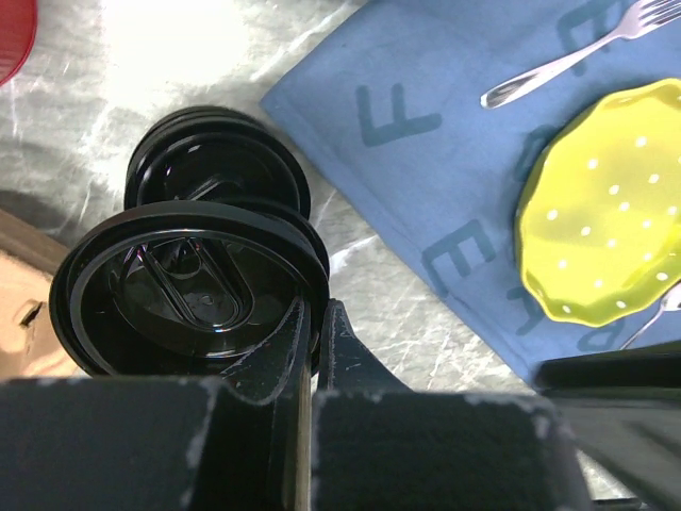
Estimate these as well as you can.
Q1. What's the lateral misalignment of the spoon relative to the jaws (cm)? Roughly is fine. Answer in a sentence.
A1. The left/right displacement of the spoon relative to the tool tip is 32 cm right.

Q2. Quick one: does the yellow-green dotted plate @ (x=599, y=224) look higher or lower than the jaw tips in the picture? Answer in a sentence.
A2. The yellow-green dotted plate @ (x=599, y=224) is higher in the picture.

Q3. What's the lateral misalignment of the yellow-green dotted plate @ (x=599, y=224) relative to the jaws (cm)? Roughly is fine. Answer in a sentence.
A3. The left/right displacement of the yellow-green dotted plate relative to the tool tip is 22 cm right.

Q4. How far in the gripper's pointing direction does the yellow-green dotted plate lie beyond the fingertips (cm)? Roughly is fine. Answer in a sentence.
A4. The fingertips would come level with the yellow-green dotted plate after a forward move of 16 cm.

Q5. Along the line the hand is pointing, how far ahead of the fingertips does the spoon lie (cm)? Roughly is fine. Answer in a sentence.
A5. The forward distance from the fingertips along the approach axis to the spoon is 14 cm.

